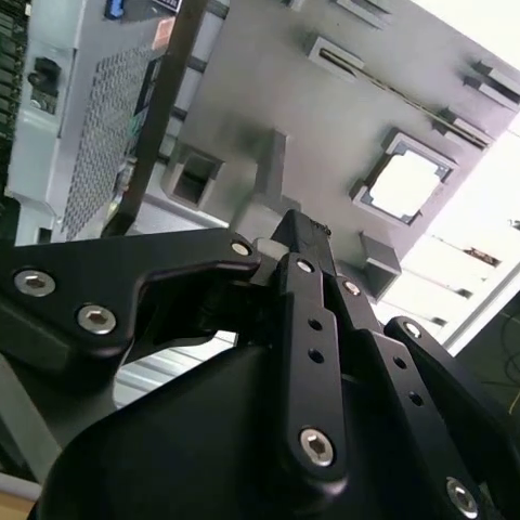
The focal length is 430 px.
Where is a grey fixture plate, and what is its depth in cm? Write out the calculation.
Pixel: (262, 86)
Edge pixels: (208, 67), (469, 171)
Size in the image = sqrt((469 - 208)**2 + (171 - 67)**2) = 281 px
Actual size ~ 21.6 cm
Distance from the camera = focal length * actual size / size in the image = 430 * 21.6 / 281 = 33.1 cm
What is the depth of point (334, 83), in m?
0.31
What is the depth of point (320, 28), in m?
0.29
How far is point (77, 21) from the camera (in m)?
0.15
